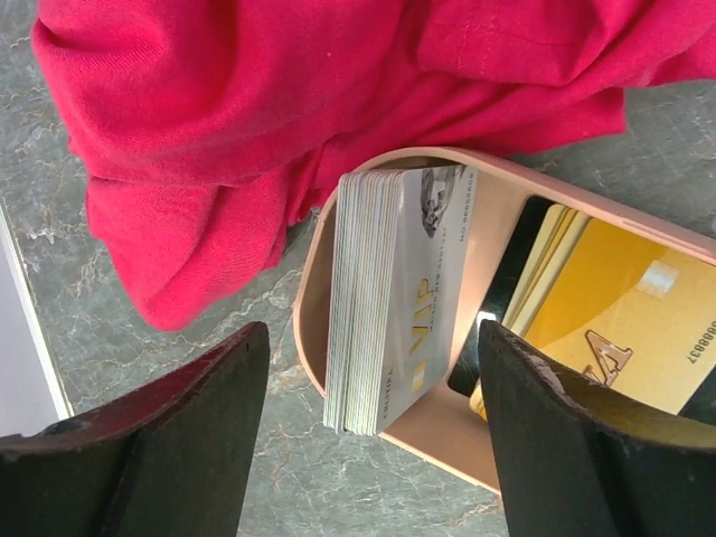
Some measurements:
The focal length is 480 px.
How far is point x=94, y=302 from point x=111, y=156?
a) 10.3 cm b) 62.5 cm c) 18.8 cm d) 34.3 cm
c)
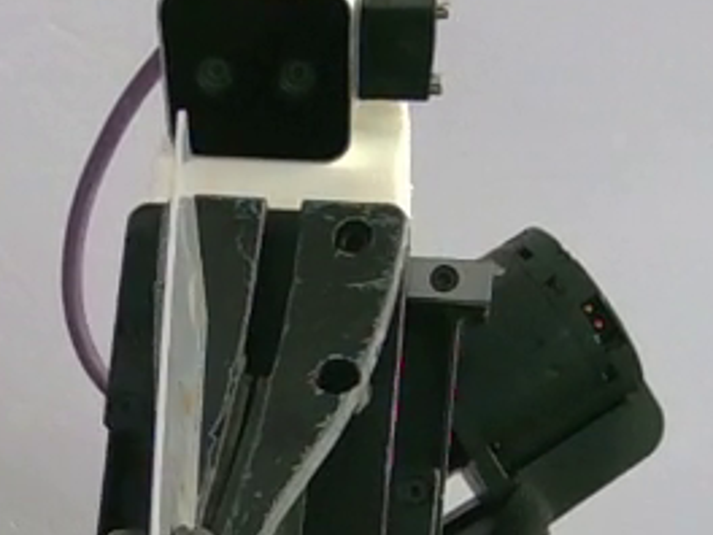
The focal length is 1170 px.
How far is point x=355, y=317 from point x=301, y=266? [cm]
1.6 cm
